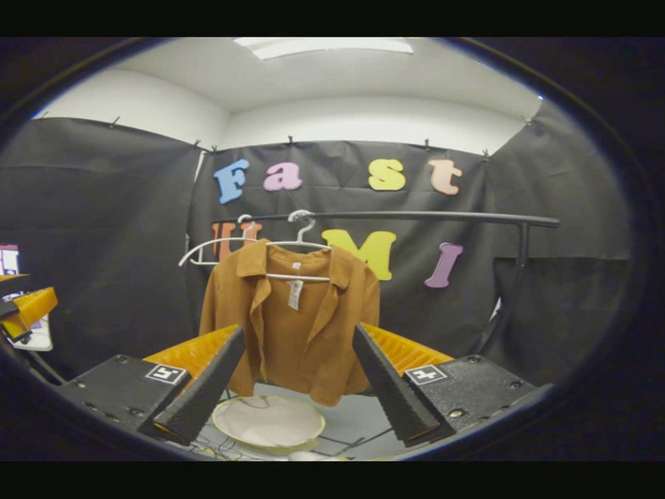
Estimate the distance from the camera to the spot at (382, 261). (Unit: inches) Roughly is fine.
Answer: ~40 inches
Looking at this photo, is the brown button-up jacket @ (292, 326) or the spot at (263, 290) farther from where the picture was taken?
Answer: the brown button-up jacket @ (292, 326)
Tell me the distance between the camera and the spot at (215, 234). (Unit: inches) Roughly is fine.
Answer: ~44 inches
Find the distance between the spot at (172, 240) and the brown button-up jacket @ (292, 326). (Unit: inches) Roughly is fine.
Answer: ~37 inches
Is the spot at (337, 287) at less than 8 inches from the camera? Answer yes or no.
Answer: no
